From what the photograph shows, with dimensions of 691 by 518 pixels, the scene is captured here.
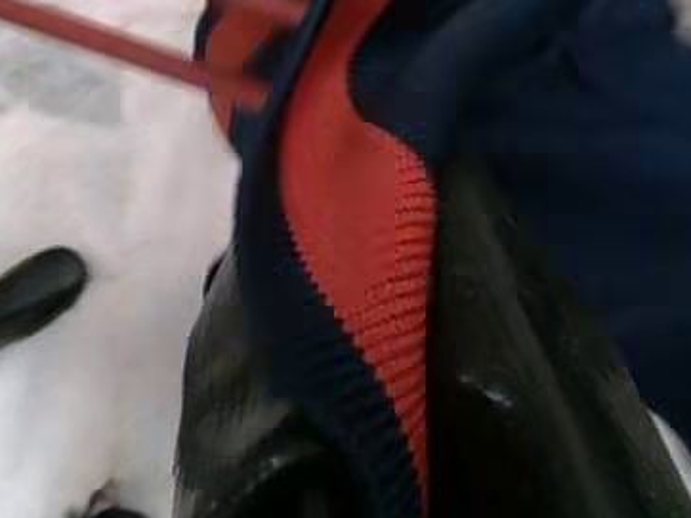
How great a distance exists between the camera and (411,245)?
0.063 meters

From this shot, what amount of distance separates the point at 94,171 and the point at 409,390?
2.652 ft

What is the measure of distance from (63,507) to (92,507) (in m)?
0.028

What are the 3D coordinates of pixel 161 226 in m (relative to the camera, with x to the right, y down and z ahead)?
(-0.197, -0.035, 0.812)

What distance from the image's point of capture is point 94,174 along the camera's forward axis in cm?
81.1

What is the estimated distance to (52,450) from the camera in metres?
0.752

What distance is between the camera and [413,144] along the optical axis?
7.3 centimetres

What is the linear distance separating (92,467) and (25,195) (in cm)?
28.9

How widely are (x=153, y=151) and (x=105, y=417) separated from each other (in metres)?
0.281

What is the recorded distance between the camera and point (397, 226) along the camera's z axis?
0.064 meters

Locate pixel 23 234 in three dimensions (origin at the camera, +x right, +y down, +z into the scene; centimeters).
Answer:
(-34.0, -2.6, 79.0)

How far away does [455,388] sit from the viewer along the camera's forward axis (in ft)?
0.198

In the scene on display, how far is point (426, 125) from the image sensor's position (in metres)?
0.075

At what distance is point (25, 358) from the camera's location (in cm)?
76.6

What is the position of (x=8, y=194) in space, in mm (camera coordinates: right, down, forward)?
(-362, -69, 797)

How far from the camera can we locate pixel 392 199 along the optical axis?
0.218ft
